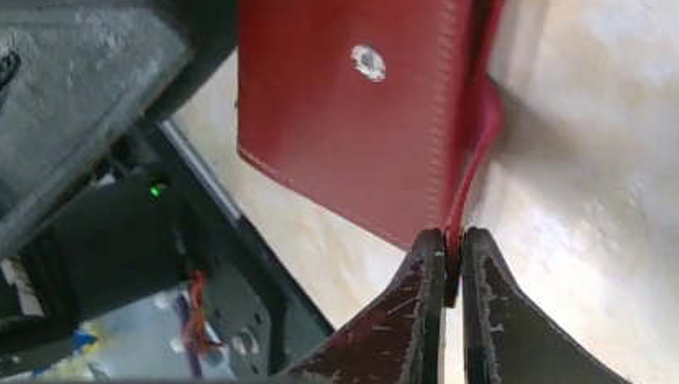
- Tell me how far into the scene point (20, 23) sits, measured from the camera. Measure in meters. Reply in plain English.
- Relative to the camera, point (20, 23) sits at a depth of 0.15 metres.
- What's the depth to point (432, 381)? Measure in meters. Reply in plain English.
- Relative to the camera, point (432, 381) sits at a depth of 0.07 metres.
- Which is at a greater distance from the camera, point (655, 238) or point (360, 201)? Reply in plain English.
- In terms of distance to the camera, between point (655, 238) and point (360, 201) the larger belongs to point (360, 201).
- Point (361, 182) further away than point (23, 160)? (yes/no)
- Yes
